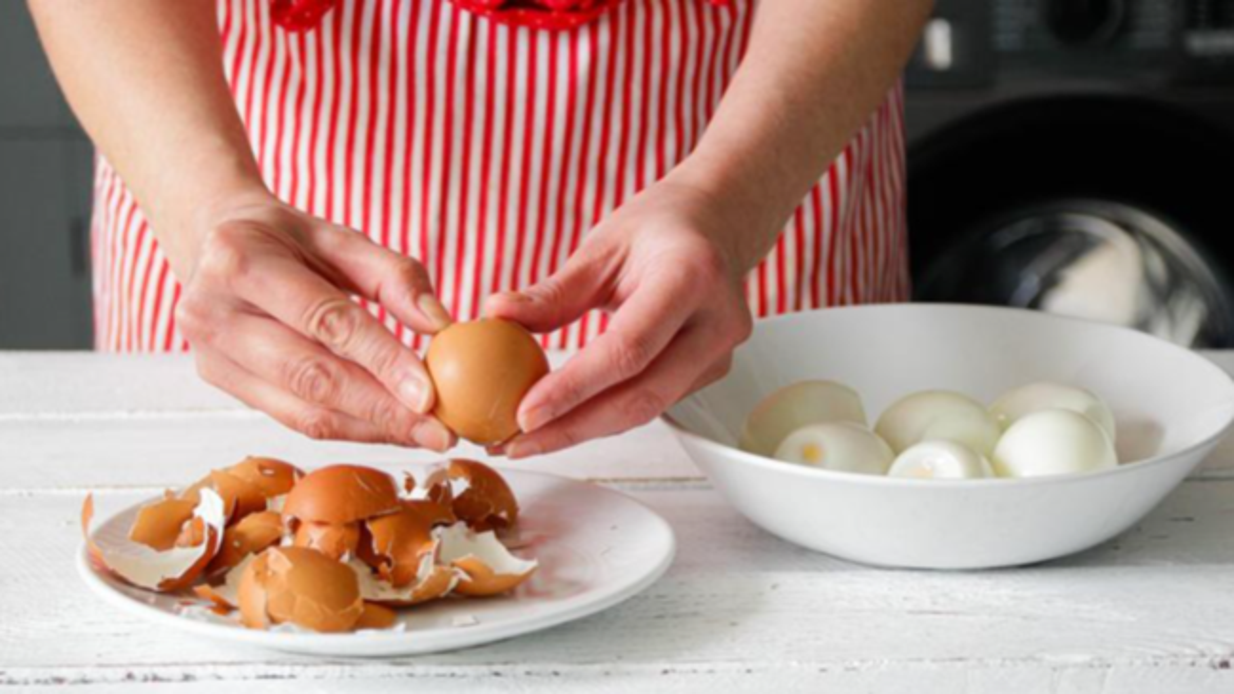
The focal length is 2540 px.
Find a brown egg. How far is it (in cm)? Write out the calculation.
Location: (483, 377)
Edges: (470, 440), (497, 320)
Apparent size = sqrt((497 - 470)^2 + (440 - 320)^2) = 123 px
Actual size ≈ 4.8 cm
Depth = focal length * actual size / apparent size = 2540 * 4.8 / 123 = 99.1 cm
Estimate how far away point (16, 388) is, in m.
1.260
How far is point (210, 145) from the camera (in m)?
1.100
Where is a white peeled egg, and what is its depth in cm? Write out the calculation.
Location: (1054, 445)
Edges: (995, 449), (1113, 443)
Apparent size = sqrt((1113 - 995)^2 + (449 - 443)^2) = 118 px
Actual size ≈ 4.6 cm
Depth = focal length * actual size / apparent size = 2540 * 4.6 / 118 = 99.0 cm
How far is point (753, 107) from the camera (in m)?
1.145
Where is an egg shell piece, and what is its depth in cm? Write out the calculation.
Location: (154, 559)
Edges: (94, 558), (221, 540)
Apparent size = sqrt((221 - 94)^2 + (558 - 540)^2) = 128 px
Actual size ≈ 4.7 cm
Depth = focal length * actual size / apparent size = 2540 * 4.7 / 128 = 93.3 cm
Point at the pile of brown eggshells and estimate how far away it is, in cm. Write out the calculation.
Location: (322, 542)
Edges: (90, 550), (535, 561)
Apparent size = sqrt((535 - 90)^2 + (561 - 550)^2) = 445 px
Actual size ≈ 16.4 cm
Depth = focal length * actual size / apparent size = 2540 * 16.4 / 445 = 93.6 cm
